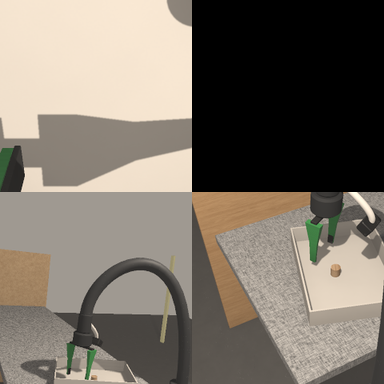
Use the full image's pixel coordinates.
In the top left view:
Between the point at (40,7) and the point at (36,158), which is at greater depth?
the point at (36,158)
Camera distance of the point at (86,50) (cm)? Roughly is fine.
approx. 14cm
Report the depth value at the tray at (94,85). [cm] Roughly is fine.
approx. 14cm
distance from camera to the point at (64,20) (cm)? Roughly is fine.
approx. 13cm
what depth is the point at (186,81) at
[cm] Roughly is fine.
approx. 14cm
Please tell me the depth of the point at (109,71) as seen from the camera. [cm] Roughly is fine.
approx. 14cm
